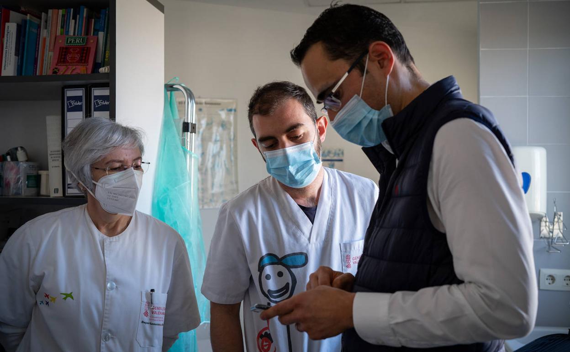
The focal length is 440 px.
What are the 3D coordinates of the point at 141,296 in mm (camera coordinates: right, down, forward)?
(-503, 423, 1562)

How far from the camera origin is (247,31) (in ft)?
11.2

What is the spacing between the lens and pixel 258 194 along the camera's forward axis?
152cm

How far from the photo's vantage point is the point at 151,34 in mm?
2035

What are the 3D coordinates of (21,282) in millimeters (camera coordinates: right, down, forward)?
(-901, 363, 1520)

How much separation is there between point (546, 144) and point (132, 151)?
218cm

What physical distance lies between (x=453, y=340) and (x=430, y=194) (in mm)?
238

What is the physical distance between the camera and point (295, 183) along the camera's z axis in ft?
4.83

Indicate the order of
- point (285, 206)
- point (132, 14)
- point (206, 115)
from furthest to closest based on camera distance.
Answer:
point (206, 115), point (132, 14), point (285, 206)

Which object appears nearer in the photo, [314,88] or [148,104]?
[314,88]

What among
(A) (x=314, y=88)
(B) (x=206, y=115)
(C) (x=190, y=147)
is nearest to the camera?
(A) (x=314, y=88)

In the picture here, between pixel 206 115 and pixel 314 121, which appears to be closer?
pixel 314 121

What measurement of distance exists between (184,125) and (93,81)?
1.73 ft

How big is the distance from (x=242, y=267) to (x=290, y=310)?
58 centimetres

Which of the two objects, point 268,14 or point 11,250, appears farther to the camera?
point 268,14

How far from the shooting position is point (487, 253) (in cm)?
65

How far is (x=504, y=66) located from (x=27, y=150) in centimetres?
254

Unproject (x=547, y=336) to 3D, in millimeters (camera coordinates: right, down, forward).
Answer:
(918, 559, 1554)

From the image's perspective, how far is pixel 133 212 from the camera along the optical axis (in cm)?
164

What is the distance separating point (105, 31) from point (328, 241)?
3.95ft

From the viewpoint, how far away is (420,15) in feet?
11.2

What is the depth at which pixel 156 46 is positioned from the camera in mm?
2104

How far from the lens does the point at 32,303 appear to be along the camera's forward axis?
1.53 metres
